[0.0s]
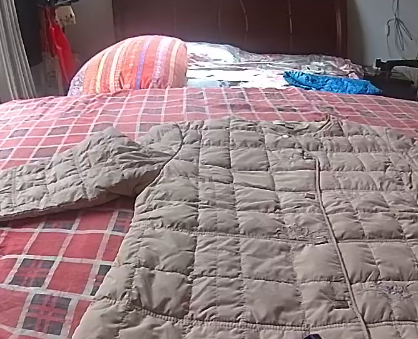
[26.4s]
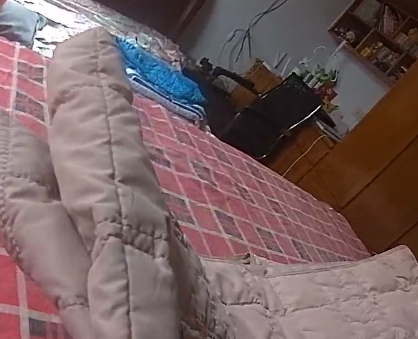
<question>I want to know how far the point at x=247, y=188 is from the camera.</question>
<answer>about 68.1 centimetres</answer>
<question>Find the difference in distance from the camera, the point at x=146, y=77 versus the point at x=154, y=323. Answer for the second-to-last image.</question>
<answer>about 132.6 centimetres</answer>
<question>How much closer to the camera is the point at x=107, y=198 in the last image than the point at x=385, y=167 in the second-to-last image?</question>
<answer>45.4 centimetres</answer>
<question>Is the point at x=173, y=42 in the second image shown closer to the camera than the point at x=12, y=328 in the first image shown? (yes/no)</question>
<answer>no</answer>
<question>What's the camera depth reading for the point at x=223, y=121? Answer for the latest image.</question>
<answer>about 239.6 centimetres</answer>
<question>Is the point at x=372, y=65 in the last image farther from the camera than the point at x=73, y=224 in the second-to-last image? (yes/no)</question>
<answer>yes</answer>
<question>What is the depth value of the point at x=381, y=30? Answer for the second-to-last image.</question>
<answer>about 271.9 centimetres</answer>
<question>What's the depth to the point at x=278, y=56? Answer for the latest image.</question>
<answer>about 301.3 centimetres</answer>
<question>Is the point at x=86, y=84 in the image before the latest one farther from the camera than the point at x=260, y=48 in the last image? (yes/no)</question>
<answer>no</answer>
